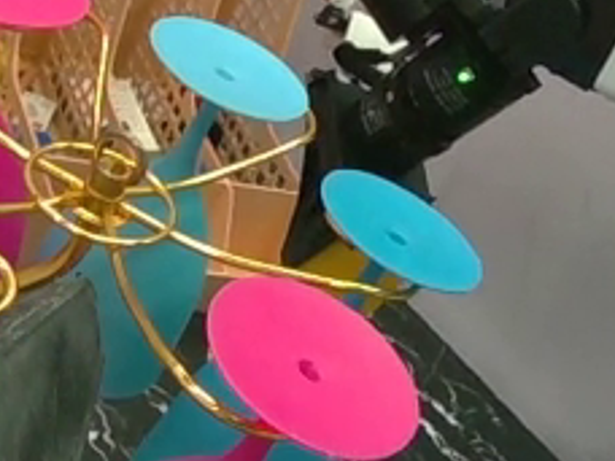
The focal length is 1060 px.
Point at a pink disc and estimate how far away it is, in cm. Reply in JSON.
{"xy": [306, 359], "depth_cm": 33.3}
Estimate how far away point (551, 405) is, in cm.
100.5
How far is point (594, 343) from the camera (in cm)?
97.6
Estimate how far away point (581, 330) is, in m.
0.981
